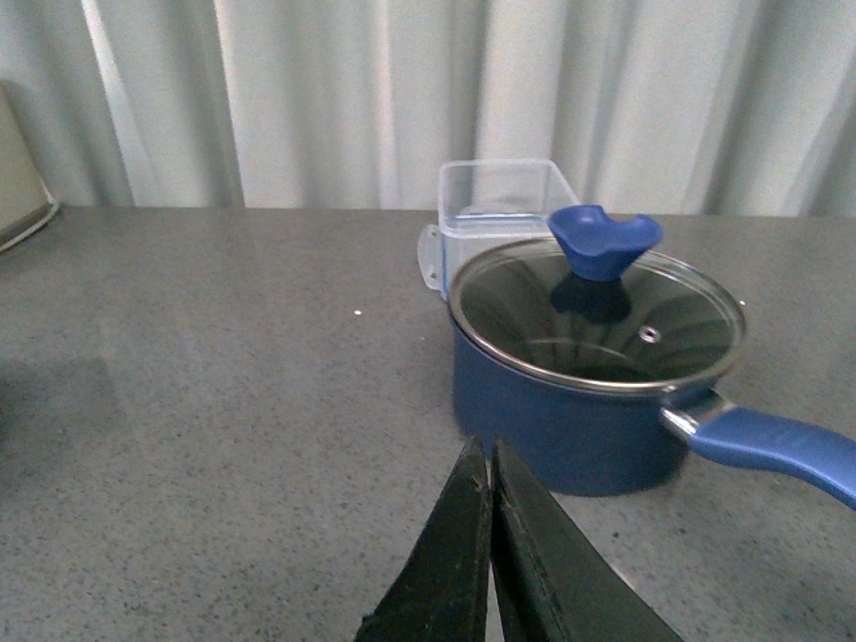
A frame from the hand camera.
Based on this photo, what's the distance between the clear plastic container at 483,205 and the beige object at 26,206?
0.558 m.
